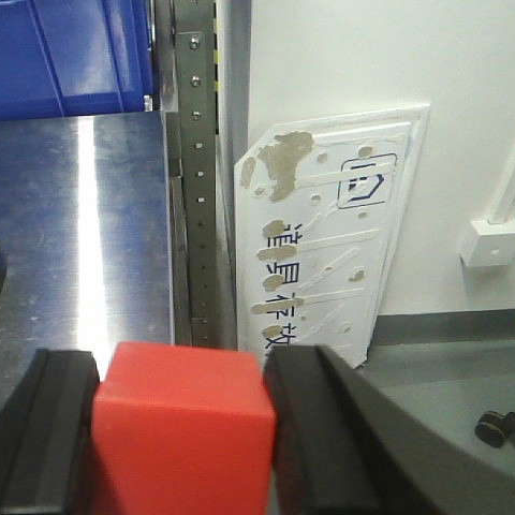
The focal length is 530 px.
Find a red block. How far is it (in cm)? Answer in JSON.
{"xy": [185, 417], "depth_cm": 9.4}
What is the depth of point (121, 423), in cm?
9.5
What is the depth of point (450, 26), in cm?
74.5
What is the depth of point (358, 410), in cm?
8.6
